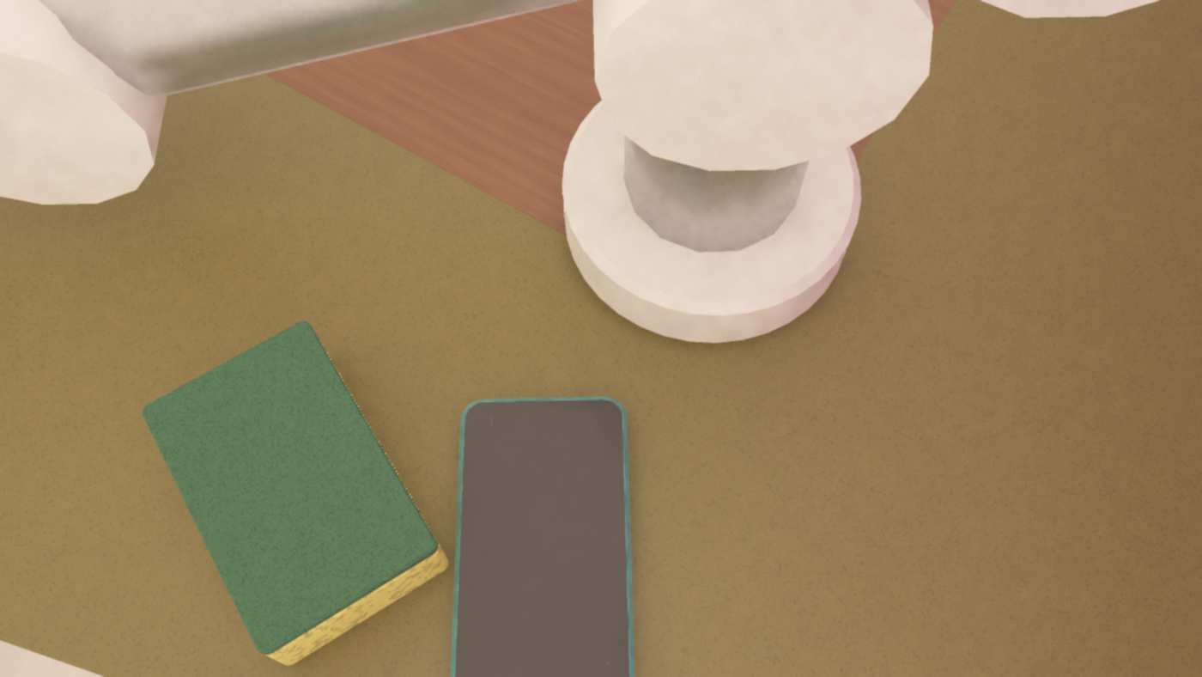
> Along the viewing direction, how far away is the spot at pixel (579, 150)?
The camera is 46.6 cm from the spot at pixel (579, 150).
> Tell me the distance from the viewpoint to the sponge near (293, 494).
I'd say 40.2 cm.
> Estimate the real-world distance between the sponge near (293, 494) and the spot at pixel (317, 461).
Estimated: 1.5 cm.
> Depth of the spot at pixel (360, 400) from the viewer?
Around 45.5 cm.
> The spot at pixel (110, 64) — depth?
It's about 37.5 cm away.
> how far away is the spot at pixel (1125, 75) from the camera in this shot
About 52.4 cm.
